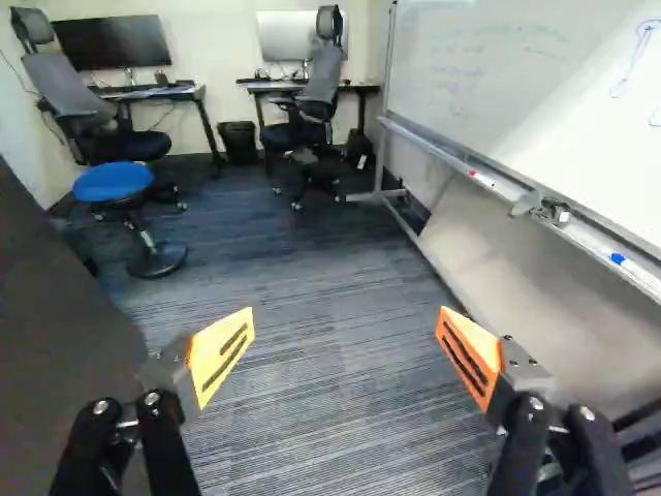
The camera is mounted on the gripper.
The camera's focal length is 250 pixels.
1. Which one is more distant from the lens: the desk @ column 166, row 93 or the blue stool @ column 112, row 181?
The desk.
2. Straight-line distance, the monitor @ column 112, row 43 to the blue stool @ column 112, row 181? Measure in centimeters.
Around 193.6 cm.
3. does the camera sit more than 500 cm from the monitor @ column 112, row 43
No.
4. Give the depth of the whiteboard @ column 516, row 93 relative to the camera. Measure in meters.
Around 0.757 m.
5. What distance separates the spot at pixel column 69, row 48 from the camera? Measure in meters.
Around 1.949 m.
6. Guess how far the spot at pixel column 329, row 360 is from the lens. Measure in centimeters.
Around 107.1 cm.
